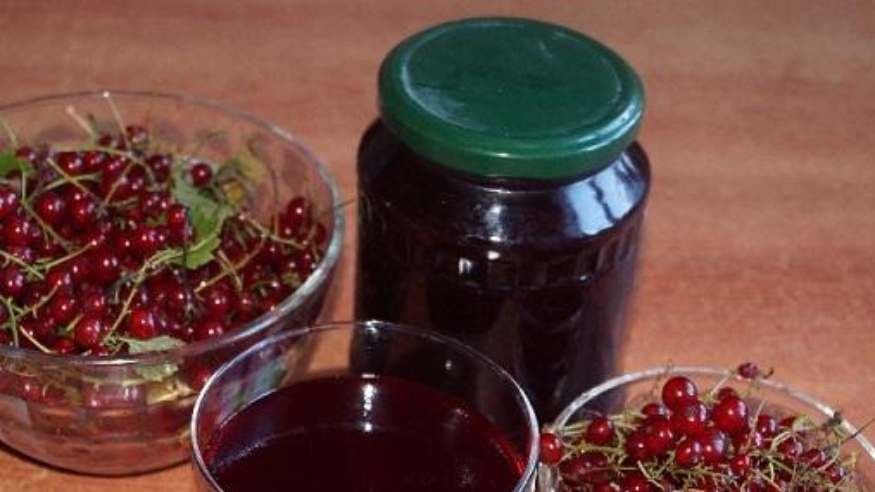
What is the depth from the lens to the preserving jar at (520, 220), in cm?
52.2
